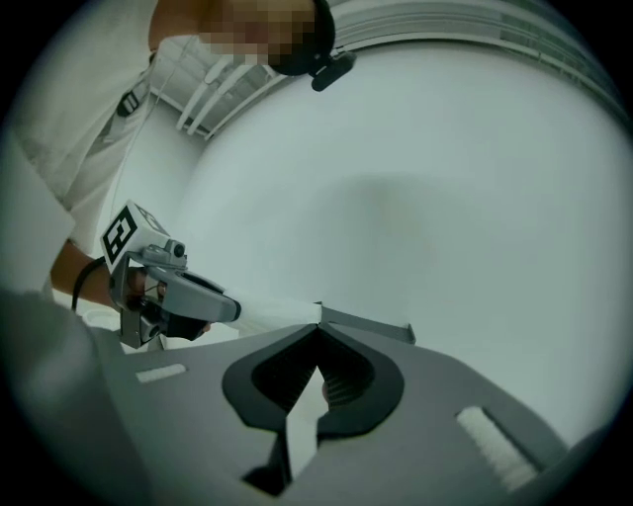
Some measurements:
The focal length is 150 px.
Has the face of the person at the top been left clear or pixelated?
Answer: The person's face has been pixelated.
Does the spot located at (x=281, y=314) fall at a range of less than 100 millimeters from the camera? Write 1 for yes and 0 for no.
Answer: 0
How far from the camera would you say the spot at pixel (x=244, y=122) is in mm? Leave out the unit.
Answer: 940
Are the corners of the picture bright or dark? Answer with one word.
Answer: Dark
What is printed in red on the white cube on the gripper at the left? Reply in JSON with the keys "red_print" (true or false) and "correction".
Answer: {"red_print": false, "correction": "The pattern printed on the white cube is black, not red."}
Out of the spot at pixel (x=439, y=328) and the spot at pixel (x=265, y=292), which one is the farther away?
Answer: spot at pixel (x=265, y=292)
